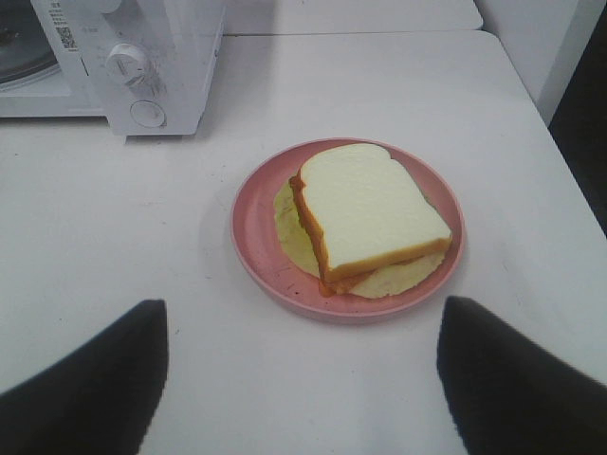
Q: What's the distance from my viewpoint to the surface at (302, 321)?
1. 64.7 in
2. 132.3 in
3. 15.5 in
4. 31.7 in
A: 3
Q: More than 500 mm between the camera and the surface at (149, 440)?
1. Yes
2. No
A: 2
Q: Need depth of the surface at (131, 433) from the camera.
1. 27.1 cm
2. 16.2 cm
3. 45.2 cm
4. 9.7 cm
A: 4
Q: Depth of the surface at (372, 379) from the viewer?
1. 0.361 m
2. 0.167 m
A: 1
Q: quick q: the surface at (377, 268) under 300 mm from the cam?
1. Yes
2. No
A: 2
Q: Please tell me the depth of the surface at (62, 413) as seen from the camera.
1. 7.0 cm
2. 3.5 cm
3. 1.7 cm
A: 1
